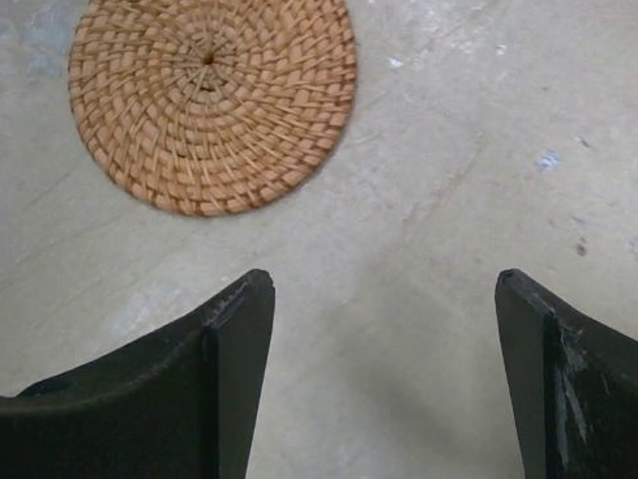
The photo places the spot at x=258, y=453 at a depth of 20 cm.
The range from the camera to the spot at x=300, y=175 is 20 cm.
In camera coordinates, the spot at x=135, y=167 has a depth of 21 cm.
